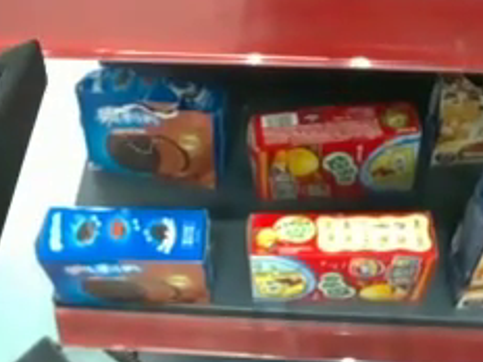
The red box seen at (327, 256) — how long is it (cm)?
15.7 cm
